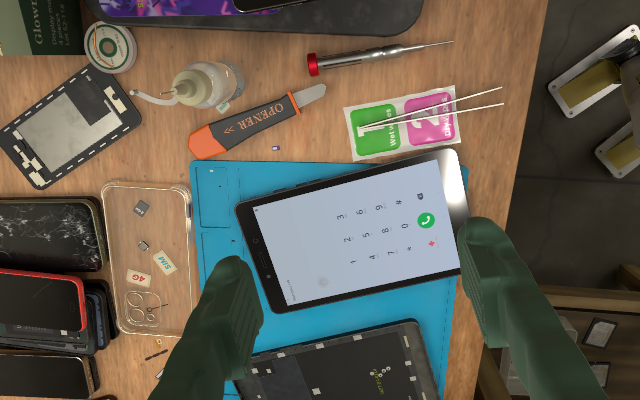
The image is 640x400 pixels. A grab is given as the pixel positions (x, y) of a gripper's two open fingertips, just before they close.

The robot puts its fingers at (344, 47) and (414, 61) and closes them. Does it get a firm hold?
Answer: No

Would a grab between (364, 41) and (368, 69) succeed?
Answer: Yes

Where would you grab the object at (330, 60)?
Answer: [[376, 32], [382, 75]]

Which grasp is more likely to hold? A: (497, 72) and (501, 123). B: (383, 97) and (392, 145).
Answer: B

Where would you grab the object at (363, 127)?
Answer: [[424, 92], [430, 132]]

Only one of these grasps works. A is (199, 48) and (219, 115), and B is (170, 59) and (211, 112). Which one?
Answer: B

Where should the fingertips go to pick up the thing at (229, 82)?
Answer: [[185, 60], [197, 113]]

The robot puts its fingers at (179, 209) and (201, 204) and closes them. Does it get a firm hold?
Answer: Yes

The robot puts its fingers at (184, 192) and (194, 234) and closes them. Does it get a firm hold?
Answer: No

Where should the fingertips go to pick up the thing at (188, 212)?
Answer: [[175, 229], [205, 223]]

